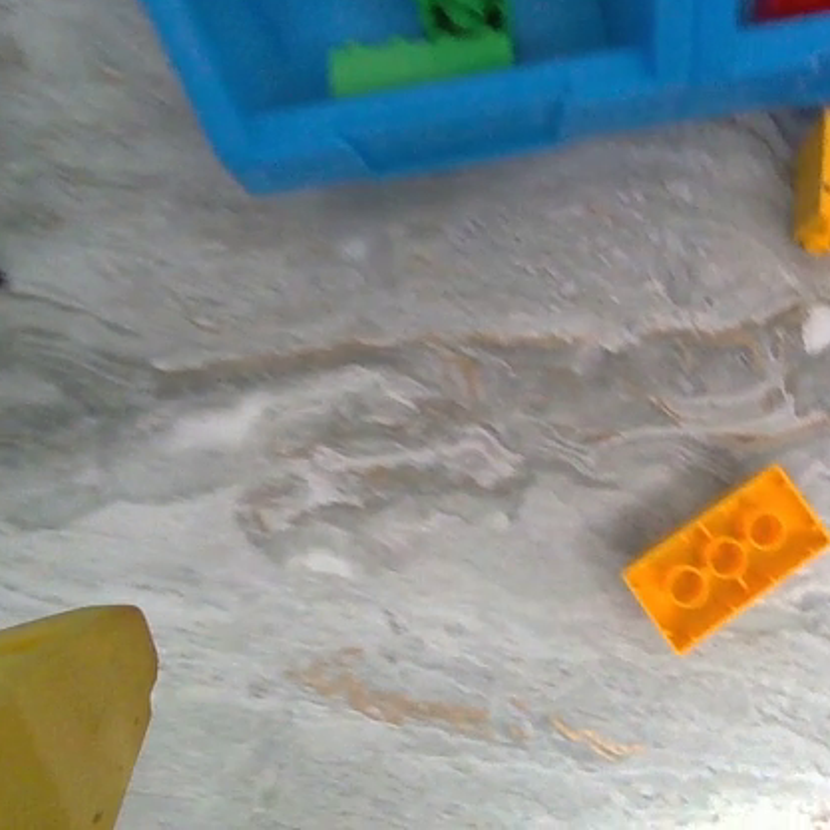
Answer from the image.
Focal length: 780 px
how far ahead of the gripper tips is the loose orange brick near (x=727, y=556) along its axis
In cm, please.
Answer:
13.6cm
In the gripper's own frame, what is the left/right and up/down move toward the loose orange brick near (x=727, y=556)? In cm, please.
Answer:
right by 6.4cm; down by 10.0cm
